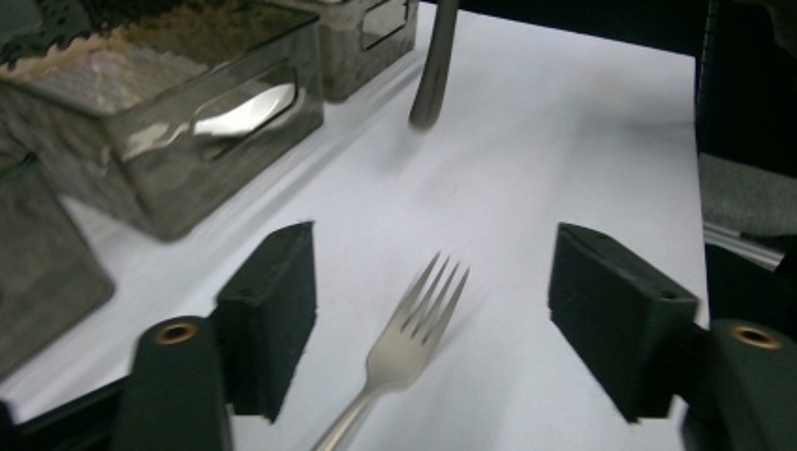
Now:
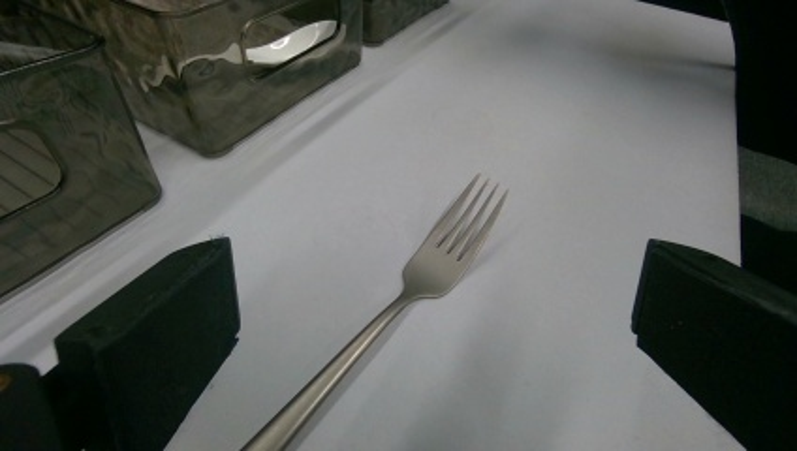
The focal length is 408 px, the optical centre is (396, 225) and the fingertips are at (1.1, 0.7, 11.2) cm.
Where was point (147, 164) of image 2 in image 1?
[95, 263]
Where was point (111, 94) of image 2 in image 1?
[49, 205]
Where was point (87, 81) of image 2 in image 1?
[25, 190]
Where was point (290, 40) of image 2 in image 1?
[252, 106]
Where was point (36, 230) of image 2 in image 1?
out of view
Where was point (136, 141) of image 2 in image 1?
[80, 245]
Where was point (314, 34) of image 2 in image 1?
[273, 102]
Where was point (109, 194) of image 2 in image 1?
[57, 298]
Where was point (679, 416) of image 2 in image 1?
out of view
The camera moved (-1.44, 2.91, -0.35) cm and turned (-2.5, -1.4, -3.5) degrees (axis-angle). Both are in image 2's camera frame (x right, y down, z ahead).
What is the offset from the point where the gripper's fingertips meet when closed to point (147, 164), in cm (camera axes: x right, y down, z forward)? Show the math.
Match in image 1: (95, 263)
Lens distortion: small
Without the rotation = (95, 263) rotated by (2.5, 1.4, 3.5) degrees = (110, 227)
Shift in y = 227 - 164 = 63 px
Pixels from centre = 227 - 225 = 2 px
Depth = (focal length · move down - pixels from centre · move ahead) / shift = (408 · 2.91 - 2 · (-0.35)) / 63 = (1187.28 - (-0.7)) / 63 = 1187.98 / 63 = 18.9 cm
Right of the camera ≈ -11.7 cm
Down from the camera ≈ -2.8 cm
Offset = (right, down, depth) - fingertips = (-11.7, -2.8, 18.9) - (1.1, 0.7, 11.2) = (-12.8, -3.5, 7.7) cm
Between the fingers? no
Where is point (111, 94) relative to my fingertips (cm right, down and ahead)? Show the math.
Match in image 1: (49, 205)
Lens distortion: small
Without the rotation = (49, 205) rotated by (2.5, 1.4, 3.5) degrees = (67, 167)
Shift in y = 167 - 94 = 73 px
Pixels from centre = 167 - 225 = -58 px
Depth = (focal length · move down - pixels from centre · move ahead) / shift = (408 · 2.91 - (-58) · (-0.35)) / 73 = (1187.28 - 20.3) / 73 = 1166.98 / 73 = 16.0 cm
Right of the camera = (x - centre x) · depth / focal length = (111 - 396) · 16.0 / 408 = -11.2 cm
Down from the camera = (y - centre y) · depth / focal length = (94 - 225) · 16.0 / 408 = -5.1 cm
Offset = (right, down, depth) - fingertips = (-11.2, -5.1, 16.0) - (1.1, 0.7, 11.2) = (-12.3, -5.8, 4.8) cm
Between the fingers? no
